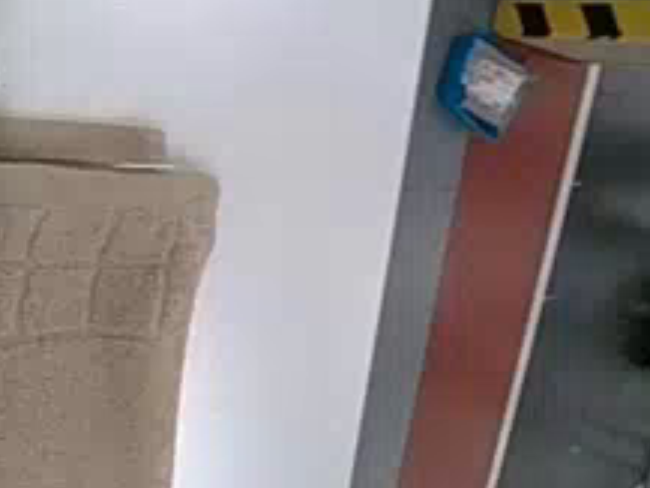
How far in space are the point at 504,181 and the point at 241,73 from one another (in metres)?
2.182

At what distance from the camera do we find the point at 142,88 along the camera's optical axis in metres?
0.262

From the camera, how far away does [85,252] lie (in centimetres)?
23.7

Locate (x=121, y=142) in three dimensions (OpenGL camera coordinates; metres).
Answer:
(-0.080, 0.040, -0.246)

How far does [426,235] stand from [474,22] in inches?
25.02

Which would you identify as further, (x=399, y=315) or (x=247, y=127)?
(x=399, y=315)

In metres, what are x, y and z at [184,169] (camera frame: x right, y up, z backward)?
(-0.064, 0.034, -0.289)

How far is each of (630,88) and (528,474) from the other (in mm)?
1971

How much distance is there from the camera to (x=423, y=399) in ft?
7.657

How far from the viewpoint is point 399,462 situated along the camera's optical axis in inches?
91.47

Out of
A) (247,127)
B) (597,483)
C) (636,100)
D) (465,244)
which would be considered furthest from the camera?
(597,483)

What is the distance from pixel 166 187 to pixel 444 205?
74.50 inches

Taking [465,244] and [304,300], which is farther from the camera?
[465,244]

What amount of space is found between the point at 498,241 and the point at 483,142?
0.437m

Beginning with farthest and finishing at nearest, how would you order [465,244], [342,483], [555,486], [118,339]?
[555,486], [465,244], [342,483], [118,339]

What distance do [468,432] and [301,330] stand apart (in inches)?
99.33

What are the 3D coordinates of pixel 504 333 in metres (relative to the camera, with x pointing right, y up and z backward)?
(0.720, -0.367, -2.744)

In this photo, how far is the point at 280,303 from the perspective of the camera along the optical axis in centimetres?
36.1

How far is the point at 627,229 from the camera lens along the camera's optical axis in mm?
3659

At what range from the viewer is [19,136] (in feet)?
0.721

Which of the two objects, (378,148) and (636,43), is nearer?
(378,148)

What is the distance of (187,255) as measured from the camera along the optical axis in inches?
10.61

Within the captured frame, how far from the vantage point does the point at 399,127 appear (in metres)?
0.401
